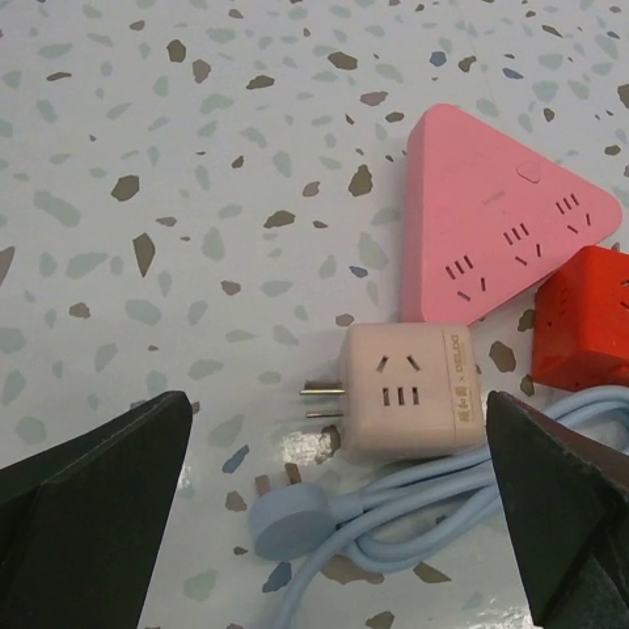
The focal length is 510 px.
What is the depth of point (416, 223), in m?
0.276
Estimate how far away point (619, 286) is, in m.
0.250
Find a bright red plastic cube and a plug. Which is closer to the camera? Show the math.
Bright red plastic cube: pixel (613, 324), depth ~ 24.1 cm
Plug: pixel (406, 392), depth ~ 21.8 cm
Depths: 21.8 < 24.1
Closer to the camera: plug
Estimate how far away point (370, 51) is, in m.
0.364
